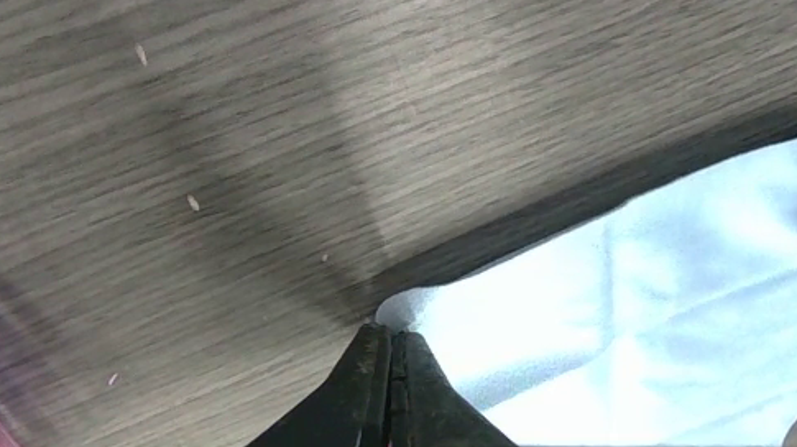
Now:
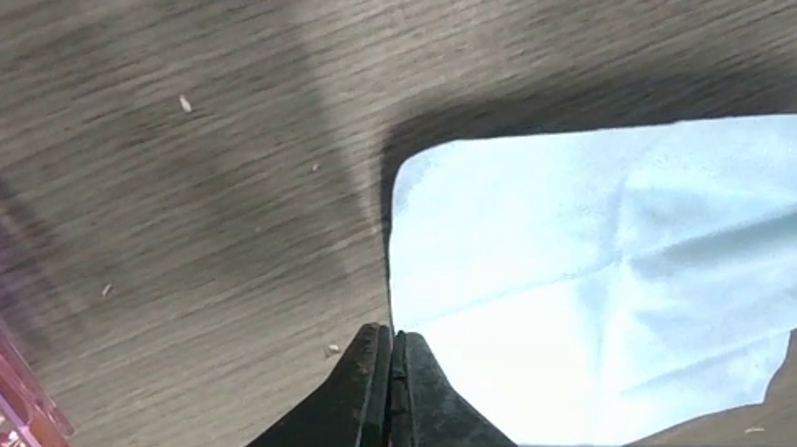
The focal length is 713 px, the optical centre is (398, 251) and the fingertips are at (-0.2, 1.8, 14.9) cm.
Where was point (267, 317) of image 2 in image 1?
[274, 399]
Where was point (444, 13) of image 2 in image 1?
[458, 108]
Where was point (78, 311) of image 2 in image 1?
[83, 400]
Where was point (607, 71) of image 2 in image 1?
[623, 155]
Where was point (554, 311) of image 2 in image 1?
[560, 392]
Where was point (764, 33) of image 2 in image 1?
[785, 112]
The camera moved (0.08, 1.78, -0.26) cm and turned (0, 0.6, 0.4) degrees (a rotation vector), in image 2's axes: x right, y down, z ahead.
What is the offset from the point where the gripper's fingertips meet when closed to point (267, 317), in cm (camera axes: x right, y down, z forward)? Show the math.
In image 1: (274, 399)
Lens distortion: small
Without the rotation = (274, 399) rotated by (0, -0.6, -0.4) degrees = (267, 400)
Shift in y = 400 − 317 = 83 px
Pixels from centre = 400 − 251 = 149 px
Depth = (focal length × move down − pixels from centre × move ahead) / shift = (713 × 1.78 − 149 × (-0.26)) / 83 = (1269.14 − (-38.74)) / 83 = 1307.88 / 83 = 15.8 cm
Right of the camera = (x − centre x) × depth / focal length = (267 − 398) × 15.8 / 713 = -2.9 cm
Down from the camera = (y − centre y) × depth / focal length = (317 − 251) × 15.8 / 713 = 1.5 cm
From the fingertips = (right, down, depth) − fingertips = (-2.9, 1.5, 15.8) − (-0.2, 1.8, 14.9) = (-2.7, -0.3, 0.9) cm
Between the fingers? maybe
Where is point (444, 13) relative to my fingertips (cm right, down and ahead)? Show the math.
In image 1: (458, 108)
Lens distortion: small
Without the rotation = (458, 108) rotated by (0, -0.6, -0.4) degrees = (449, 108)
Shift in y = 108 − 13 = 95 px
Pixels from centre = 108 − 251 = -143 px
Depth = (focal length × move down − pixels from centre × move ahead) / shift = (713 × 1.78 − (-143) × (-0.26)) / 95 = (1269.14 − 37.18) / 95 = 1231.96 / 95 = 13.0 cm
Right of the camera = (x − centre x) × depth / focal length = (444 − 398) × 13.0 / 713 = 0.8 cm
Down from the camera = (y − centre y) × depth / focal length = (13 − 251) × 13.0 / 713 = -4.3 cm
From the fingertips = (right, down, depth) − fingertips = (0.8, -4.3, 13.0) − (-0.2, 1.8, 14.9) = (1.0, -6.1, -1.9) cm
Between the fingers? no
